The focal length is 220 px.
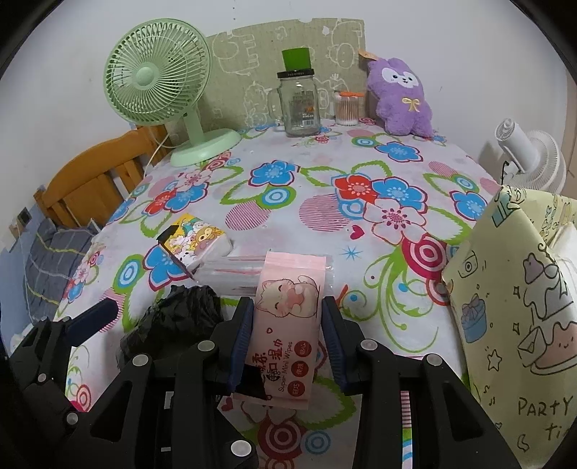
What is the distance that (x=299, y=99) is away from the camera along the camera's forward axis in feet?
1.14

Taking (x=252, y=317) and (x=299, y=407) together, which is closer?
(x=299, y=407)

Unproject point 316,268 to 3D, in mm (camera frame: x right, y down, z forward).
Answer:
(18, 13, 132)

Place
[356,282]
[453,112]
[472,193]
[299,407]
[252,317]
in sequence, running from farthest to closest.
1. [453,112]
2. [472,193]
3. [356,282]
4. [252,317]
5. [299,407]

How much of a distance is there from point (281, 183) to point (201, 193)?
0.12 metres

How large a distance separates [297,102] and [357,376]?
1.399 ft

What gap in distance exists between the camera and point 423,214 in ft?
0.68

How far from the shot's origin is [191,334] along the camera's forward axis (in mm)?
131

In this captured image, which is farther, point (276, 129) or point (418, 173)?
point (276, 129)

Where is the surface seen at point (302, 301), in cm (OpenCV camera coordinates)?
(0.8, 3.0, 11.9)

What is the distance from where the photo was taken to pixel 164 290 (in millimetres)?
186

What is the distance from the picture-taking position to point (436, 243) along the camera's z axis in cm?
17.8

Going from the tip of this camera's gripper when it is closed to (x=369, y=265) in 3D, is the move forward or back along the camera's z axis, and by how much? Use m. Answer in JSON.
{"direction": "forward", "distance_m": 0.046}

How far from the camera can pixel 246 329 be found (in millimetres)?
100

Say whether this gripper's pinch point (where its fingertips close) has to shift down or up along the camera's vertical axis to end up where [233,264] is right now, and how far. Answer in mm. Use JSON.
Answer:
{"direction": "up", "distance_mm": 23}

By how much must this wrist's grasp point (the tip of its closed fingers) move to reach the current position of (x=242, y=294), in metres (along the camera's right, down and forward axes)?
(-0.036, 0.000, 0.039)

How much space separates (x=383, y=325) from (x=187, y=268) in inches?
6.34

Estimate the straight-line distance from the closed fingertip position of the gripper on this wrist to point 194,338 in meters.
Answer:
0.07

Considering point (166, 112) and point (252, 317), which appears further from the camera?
point (166, 112)

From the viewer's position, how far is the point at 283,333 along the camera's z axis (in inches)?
4.30

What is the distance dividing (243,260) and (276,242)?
44mm

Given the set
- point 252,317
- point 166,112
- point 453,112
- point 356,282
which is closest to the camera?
point 252,317

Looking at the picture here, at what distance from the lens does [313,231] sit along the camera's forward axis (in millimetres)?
212

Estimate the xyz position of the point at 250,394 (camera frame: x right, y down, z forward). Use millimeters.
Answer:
(-19, 77, 96)

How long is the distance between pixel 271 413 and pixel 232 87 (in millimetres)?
609

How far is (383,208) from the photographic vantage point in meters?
0.22

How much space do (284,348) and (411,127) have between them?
18.44 inches
